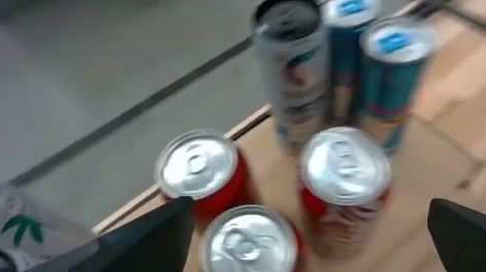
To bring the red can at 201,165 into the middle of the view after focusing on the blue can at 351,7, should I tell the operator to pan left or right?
left

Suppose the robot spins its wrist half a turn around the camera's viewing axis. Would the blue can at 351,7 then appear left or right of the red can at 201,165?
left

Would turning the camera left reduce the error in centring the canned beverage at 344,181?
no

